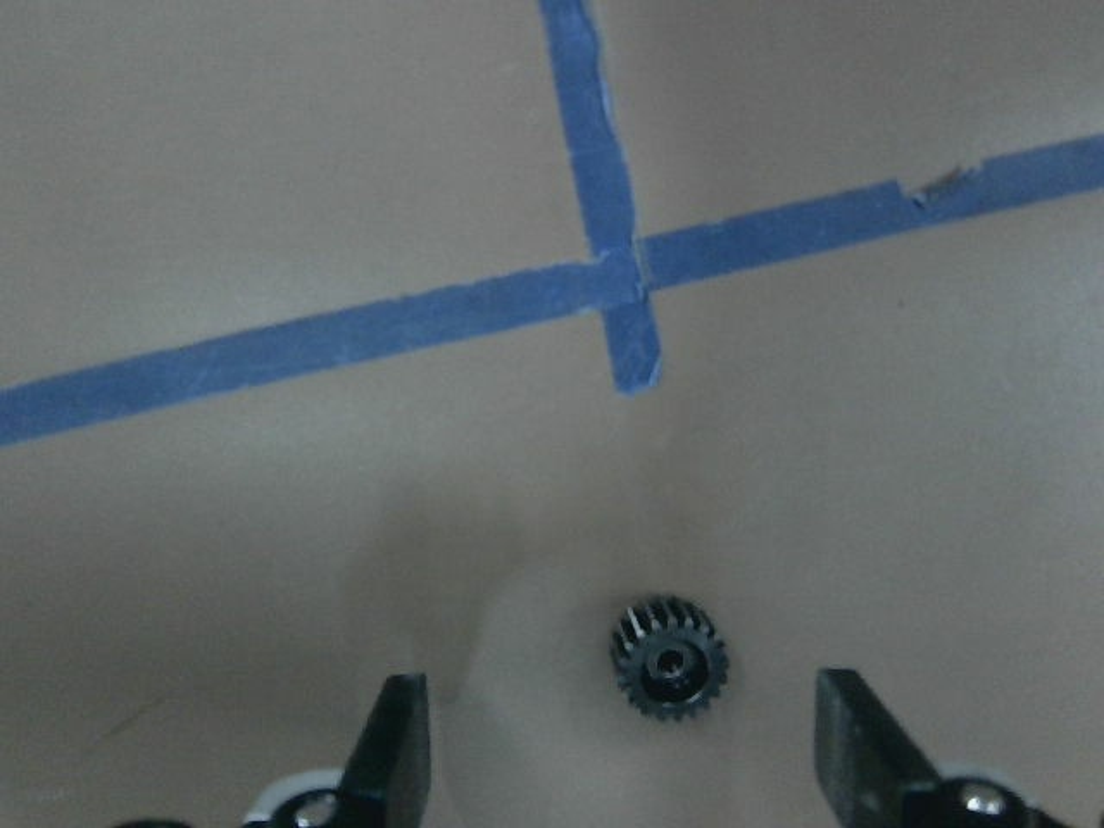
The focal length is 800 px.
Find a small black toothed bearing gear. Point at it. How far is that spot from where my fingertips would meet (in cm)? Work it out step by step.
Where the fingertips would meet: pixel (618, 704), depth: about 16.0 cm
Small black toothed bearing gear: pixel (668, 654), depth: about 15.7 cm
Ahead = object depth - fingertip depth = 15.7 - 16.0 = -0.3 cm
Right of the fingertips: about 1.0 cm
Down from the fingertips: about -1.1 cm
Straight-line distance = sqrt(ahead^2 + right^2 + down^2) = sqrt((-0.3)^2 + 1.0^2 + (-1.1)^2) = 1.5 cm
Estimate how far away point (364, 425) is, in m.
0.149
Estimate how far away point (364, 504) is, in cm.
15.1
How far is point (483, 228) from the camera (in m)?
0.144
